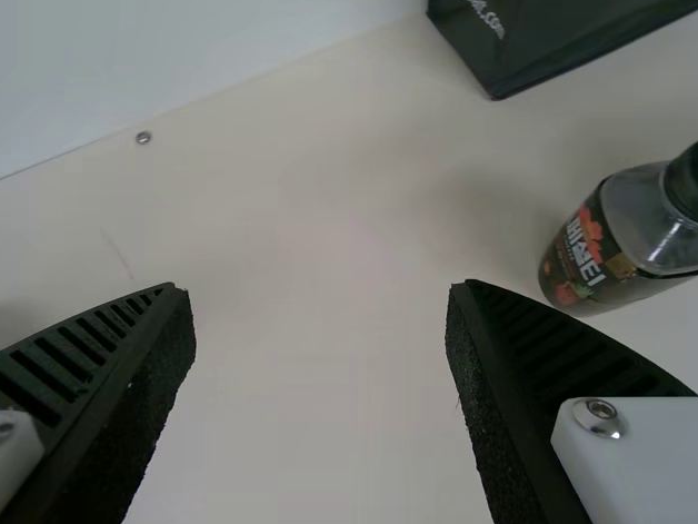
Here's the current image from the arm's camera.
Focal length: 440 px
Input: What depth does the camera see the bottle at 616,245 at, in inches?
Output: 9.6 in.
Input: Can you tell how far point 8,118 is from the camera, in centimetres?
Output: 35.9 cm.
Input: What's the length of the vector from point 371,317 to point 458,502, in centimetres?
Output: 14.2 cm.
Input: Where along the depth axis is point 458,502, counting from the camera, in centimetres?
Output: 29.9 cm.
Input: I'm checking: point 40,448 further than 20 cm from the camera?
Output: No.
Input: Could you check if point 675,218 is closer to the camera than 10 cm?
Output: No.
